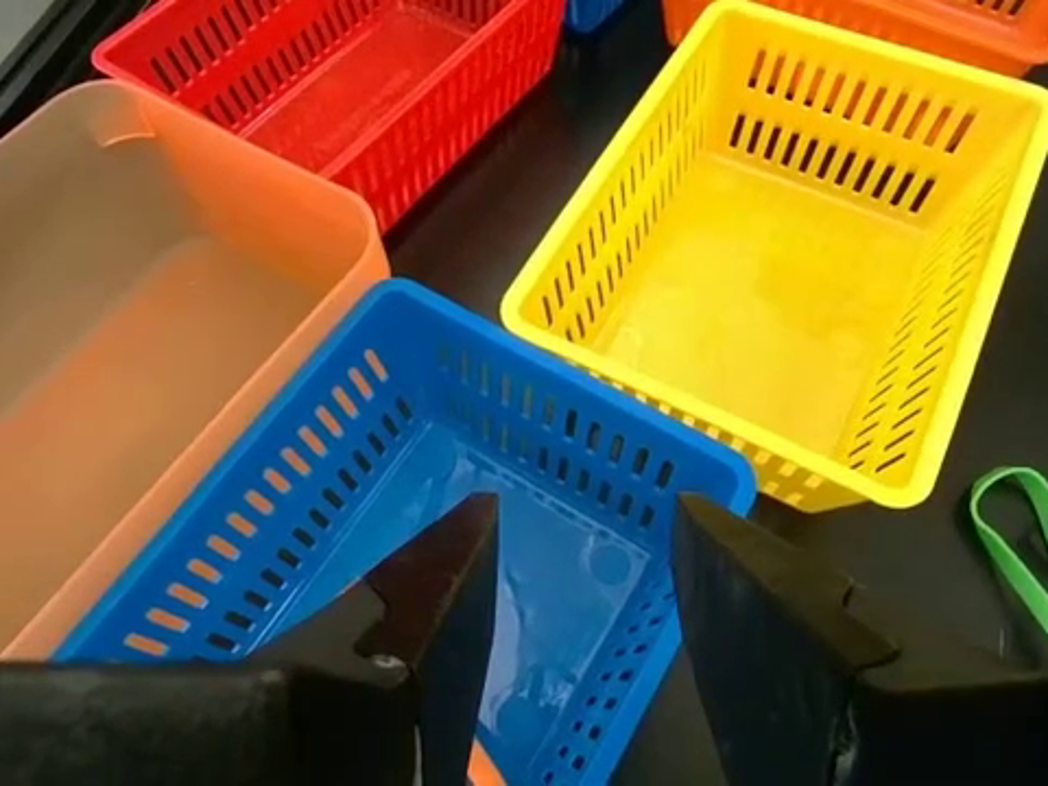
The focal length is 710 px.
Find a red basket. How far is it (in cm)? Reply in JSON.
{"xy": [367, 86], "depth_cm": 30.8}
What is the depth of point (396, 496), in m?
0.222
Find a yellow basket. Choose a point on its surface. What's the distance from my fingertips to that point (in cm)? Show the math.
Where the fingertips would meet: at (591, 524), depth ≈ 11.0 cm
Yellow basket: at (765, 271), depth ≈ 25.3 cm
Forward = object depth - fingertip depth = 25.3 - 11.0 = 14.3 cm
Right of the fingertips ≈ 7.6 cm
Down from the fingertips ≈ -6.5 cm
Total distance = sqrt(forward^2 + right^2 + down^2) = sqrt(14.3^2 + 7.6^2 + (-6.5)^2) = 17.4 cm
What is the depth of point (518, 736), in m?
0.191
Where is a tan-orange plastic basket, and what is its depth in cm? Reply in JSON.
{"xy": [75, 317], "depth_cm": 25.2}
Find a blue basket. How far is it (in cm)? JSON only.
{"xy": [429, 413], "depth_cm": 22.9}
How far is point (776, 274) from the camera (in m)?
0.253
